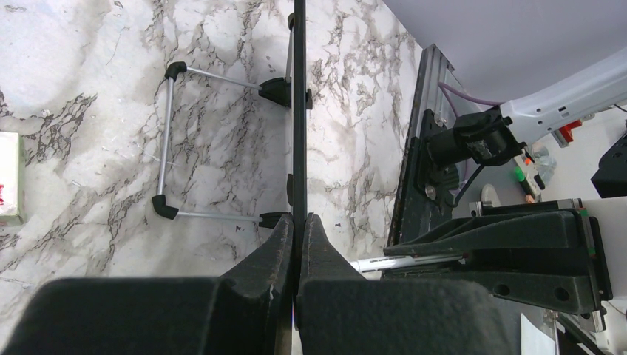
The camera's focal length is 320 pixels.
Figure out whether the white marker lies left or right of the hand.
Pretty sure it's right.
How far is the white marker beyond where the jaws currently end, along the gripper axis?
Estimated 1.1 in.
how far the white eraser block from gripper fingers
The white eraser block is 7.5 in away.
